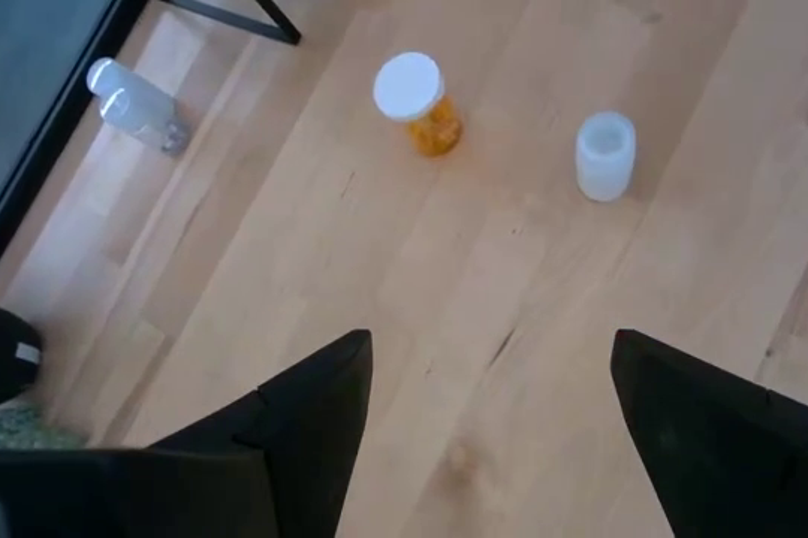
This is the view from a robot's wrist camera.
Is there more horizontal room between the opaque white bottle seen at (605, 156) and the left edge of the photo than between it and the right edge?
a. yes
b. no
a.
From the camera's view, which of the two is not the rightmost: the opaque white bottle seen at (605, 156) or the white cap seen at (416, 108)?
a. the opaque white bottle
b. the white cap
b.
